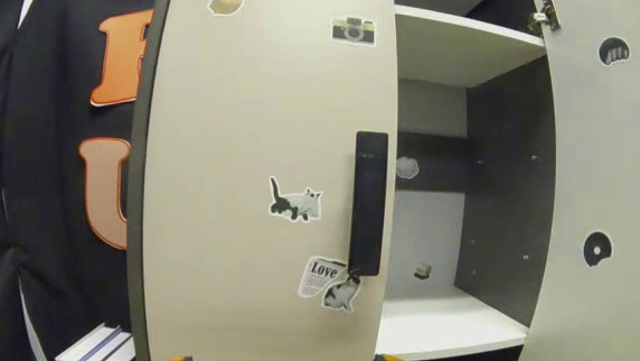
**Checking: how far is the point at [104, 258] from my camera right now (m)?**
~0.885 metres

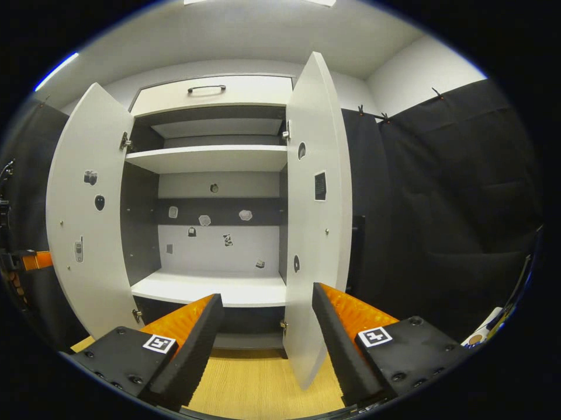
**Checking: how far is the point at [231, 149] from my camera right now (m)?**
~0.187 metres

